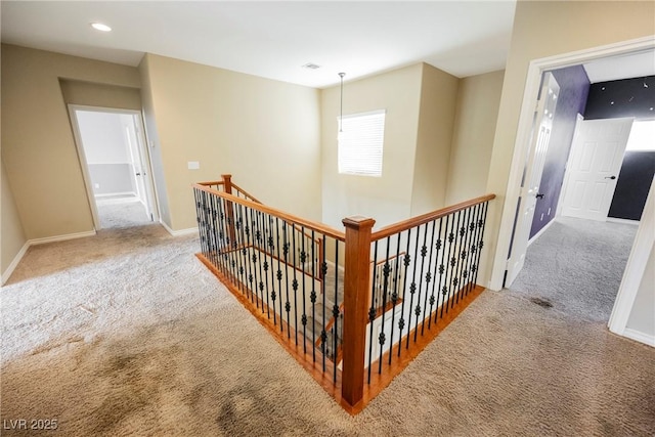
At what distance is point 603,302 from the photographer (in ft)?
7.74

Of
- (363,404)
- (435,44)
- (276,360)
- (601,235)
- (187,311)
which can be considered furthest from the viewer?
(601,235)

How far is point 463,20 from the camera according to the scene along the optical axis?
259cm

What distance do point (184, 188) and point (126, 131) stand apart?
343 centimetres

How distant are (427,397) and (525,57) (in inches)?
102

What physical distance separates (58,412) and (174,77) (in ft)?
13.0

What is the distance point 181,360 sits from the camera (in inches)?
67.7

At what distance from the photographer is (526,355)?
176cm

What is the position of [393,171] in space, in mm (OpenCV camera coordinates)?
(1138, -812, 4473)

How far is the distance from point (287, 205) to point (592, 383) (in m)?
4.79

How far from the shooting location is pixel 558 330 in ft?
6.57

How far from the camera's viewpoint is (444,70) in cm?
410

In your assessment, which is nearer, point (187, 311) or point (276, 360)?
point (276, 360)

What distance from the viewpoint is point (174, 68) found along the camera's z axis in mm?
3715

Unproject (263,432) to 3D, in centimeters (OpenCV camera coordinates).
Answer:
(-32, 106, 129)

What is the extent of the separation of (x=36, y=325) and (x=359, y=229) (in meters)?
2.70

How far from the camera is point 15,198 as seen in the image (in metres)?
3.50

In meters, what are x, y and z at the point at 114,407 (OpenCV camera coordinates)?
(-1.16, 1.02, 1.40)

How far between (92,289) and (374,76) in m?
4.79

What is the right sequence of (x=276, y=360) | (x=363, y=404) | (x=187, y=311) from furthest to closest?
(x=187, y=311), (x=276, y=360), (x=363, y=404)

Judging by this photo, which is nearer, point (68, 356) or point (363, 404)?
point (363, 404)

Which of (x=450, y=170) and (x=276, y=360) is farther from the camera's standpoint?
(x=450, y=170)

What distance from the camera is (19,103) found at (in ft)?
11.1
